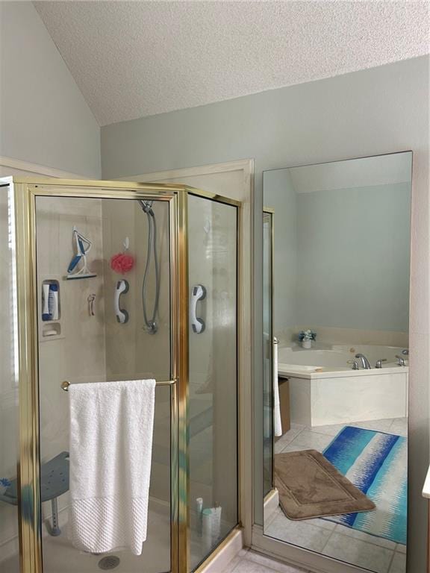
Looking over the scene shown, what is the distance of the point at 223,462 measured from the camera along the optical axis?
2.23 m

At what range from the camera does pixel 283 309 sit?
2.16 meters

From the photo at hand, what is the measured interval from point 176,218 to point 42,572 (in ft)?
4.98

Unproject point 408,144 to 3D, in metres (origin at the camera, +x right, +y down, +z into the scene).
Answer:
(0.81, -0.60, 1.86)

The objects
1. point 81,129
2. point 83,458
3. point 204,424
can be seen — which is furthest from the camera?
point 81,129

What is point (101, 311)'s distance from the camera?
1.81m

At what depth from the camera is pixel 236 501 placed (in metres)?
2.32

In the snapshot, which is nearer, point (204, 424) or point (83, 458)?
point (83, 458)

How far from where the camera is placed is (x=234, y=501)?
231cm

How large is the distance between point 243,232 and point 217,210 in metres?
0.23

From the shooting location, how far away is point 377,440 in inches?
76.3

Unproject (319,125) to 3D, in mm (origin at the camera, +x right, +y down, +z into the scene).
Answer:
(482, -745, 2055)

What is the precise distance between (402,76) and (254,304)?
1.21m

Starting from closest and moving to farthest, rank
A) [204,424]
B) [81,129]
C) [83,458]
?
[83,458] → [204,424] → [81,129]

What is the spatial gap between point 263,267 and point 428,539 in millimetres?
1279

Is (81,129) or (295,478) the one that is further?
(81,129)

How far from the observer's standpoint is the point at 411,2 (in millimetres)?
1684

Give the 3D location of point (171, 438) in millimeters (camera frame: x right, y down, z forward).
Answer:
(-185, 642, 1876)

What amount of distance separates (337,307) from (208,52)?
1347 millimetres

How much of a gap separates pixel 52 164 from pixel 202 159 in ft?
2.64

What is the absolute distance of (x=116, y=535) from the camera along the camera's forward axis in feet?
5.79

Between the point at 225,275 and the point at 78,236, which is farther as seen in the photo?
the point at 225,275

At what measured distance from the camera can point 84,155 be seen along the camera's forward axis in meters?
2.60
